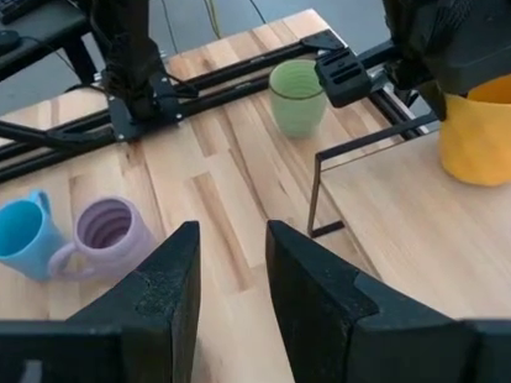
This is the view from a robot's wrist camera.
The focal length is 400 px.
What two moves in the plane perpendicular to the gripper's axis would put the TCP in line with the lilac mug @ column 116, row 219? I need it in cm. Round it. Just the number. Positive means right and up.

(-12, -20)

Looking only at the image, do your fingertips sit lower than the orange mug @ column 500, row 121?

yes

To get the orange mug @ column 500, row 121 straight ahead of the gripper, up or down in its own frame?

down

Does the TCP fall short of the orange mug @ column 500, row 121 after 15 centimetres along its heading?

yes

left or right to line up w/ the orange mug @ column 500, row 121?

right

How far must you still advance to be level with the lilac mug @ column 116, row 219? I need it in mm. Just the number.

376

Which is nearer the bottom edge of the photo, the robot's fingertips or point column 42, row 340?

point column 42, row 340

